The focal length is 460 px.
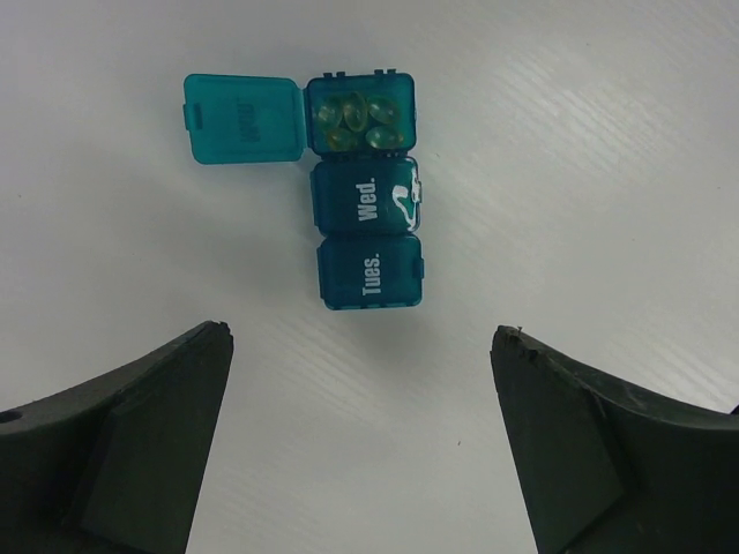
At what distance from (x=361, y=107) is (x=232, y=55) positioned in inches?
2.29

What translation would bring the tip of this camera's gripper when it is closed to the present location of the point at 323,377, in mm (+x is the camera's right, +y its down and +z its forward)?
(-18, 27, 59)

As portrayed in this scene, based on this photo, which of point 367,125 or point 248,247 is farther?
point 248,247

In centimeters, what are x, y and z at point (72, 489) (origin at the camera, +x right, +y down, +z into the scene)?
(-4.6, 3.2, 6.9)

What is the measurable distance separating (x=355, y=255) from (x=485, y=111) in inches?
3.11

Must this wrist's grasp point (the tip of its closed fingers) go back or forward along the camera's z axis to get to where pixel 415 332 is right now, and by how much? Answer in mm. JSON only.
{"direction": "forward", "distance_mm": 55}

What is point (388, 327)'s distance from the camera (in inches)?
7.99

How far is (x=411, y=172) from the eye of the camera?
0.167m

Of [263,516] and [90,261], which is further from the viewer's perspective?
[263,516]

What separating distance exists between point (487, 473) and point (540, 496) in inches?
4.85

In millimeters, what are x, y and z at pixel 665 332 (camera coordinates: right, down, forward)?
(136, 25, 206)

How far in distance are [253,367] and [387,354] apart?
6.1 cm

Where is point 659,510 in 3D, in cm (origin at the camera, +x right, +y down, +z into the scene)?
(4.3, 3.5, 6.7)

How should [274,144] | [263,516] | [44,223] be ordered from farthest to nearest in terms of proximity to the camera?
[263,516]
[44,223]
[274,144]

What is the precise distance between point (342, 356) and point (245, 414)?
55 millimetres

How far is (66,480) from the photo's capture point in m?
0.067

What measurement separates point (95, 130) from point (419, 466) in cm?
20.7

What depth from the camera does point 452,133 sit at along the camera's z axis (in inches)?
7.22

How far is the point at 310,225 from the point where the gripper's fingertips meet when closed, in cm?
6.3

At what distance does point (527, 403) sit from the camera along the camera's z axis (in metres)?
0.118

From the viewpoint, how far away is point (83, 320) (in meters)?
0.200

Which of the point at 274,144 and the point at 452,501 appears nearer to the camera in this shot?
the point at 274,144

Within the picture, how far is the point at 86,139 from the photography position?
0.181 m

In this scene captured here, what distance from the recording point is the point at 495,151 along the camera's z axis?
0.608 ft

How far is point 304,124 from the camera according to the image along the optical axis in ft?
0.534

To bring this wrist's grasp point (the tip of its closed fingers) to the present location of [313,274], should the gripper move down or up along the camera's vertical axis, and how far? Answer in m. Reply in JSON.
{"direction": "up", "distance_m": 0.021}

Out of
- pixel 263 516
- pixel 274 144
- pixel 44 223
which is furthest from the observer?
pixel 263 516
